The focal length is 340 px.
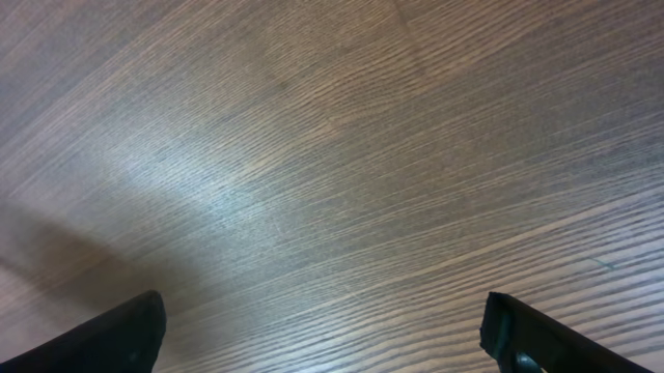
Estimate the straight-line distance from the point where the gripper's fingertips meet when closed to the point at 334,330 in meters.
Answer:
0.203

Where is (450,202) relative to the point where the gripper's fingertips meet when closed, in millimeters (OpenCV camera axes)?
(87, -23, 145)

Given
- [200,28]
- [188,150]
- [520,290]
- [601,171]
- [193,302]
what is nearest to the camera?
[601,171]

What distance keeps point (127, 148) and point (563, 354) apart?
0.336m

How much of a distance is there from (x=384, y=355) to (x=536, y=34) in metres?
0.256

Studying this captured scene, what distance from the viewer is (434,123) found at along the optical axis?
0.769 ft

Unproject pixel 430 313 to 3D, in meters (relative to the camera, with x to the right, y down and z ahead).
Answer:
(0.078, 0.098, 0.256)

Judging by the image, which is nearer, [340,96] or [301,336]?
[340,96]

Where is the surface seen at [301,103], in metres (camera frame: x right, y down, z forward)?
(-0.021, -0.063, 0.256)

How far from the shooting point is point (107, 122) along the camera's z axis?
30.4 cm

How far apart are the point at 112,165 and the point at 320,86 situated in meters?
0.210

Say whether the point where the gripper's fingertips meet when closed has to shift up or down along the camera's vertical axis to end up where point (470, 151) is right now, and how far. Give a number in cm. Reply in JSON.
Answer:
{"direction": "up", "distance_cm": 5.8}

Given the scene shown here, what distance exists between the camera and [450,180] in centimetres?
23.7

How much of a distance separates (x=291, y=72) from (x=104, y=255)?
0.852 feet

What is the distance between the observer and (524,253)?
0.763ft

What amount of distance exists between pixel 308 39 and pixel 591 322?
281mm

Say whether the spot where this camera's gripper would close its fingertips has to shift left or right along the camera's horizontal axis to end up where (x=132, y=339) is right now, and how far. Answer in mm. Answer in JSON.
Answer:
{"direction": "left", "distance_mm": 46}

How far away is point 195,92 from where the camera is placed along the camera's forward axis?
0.277 meters

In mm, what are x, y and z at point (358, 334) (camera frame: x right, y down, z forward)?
(24, 121, 274)

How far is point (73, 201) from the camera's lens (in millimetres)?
330

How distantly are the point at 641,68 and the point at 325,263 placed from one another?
24.3cm

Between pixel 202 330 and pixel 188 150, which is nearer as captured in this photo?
pixel 188 150

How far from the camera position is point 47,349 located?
6.1 centimetres

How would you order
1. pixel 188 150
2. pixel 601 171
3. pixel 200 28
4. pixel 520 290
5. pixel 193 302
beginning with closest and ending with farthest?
pixel 601 171 → pixel 520 290 → pixel 200 28 → pixel 188 150 → pixel 193 302

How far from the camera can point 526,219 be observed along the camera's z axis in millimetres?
229

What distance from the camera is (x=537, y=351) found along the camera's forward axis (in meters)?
0.073

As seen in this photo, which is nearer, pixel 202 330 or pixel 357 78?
pixel 357 78
